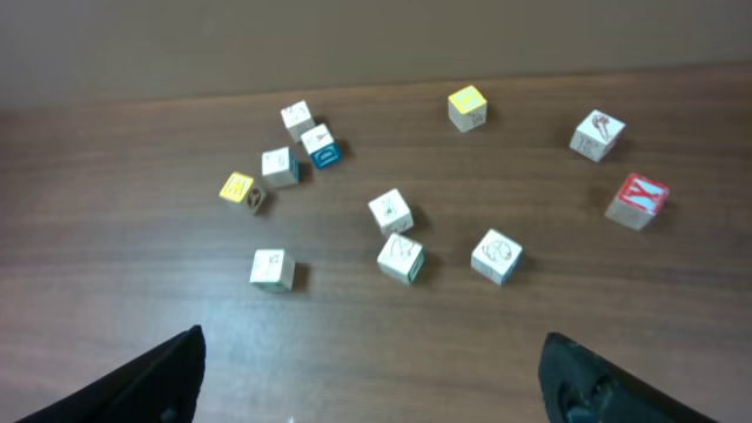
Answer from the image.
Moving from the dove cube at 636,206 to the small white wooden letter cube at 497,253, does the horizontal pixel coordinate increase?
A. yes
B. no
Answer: B. no
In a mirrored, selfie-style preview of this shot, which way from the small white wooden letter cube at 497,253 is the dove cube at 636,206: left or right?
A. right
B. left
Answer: B. left
